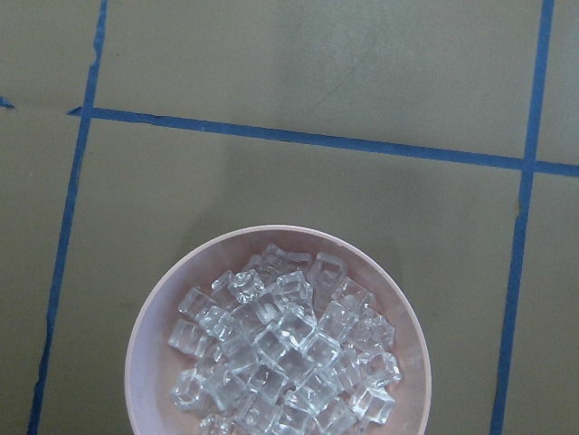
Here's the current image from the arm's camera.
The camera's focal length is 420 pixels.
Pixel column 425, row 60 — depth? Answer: roughly 0.375 meters
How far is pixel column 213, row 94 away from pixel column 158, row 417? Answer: roughly 0.273 meters
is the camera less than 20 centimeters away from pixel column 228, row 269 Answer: nope
